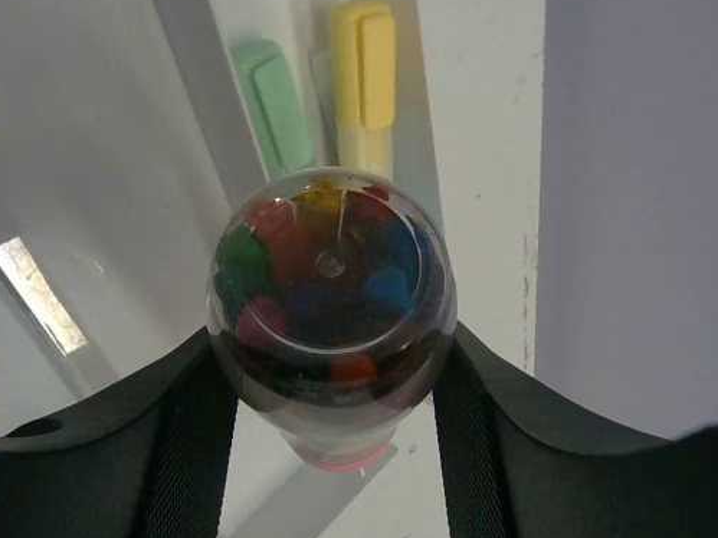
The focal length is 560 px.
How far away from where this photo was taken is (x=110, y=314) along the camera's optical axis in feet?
0.636

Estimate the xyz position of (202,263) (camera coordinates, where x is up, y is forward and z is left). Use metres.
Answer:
(0.002, 0.214, 0.060)

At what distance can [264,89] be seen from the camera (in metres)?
0.190

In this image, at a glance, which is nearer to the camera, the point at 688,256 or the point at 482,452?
the point at 482,452

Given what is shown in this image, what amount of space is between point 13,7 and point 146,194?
6.4cm

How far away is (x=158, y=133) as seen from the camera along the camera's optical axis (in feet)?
0.608

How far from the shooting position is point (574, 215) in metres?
0.427

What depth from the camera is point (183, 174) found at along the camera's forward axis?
0.644ft

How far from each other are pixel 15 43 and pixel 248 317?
0.110m

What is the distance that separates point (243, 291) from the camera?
105 mm

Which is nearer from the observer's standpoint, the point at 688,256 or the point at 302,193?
the point at 302,193

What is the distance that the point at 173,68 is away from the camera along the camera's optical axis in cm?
18.1

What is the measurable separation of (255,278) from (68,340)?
0.113 meters

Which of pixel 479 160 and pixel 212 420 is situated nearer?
pixel 212 420

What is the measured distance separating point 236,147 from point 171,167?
24mm

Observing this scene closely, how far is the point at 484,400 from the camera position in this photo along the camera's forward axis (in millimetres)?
88

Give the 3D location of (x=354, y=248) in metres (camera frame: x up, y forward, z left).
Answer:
(0.004, 0.108, 0.001)

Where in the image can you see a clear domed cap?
(327, 289)
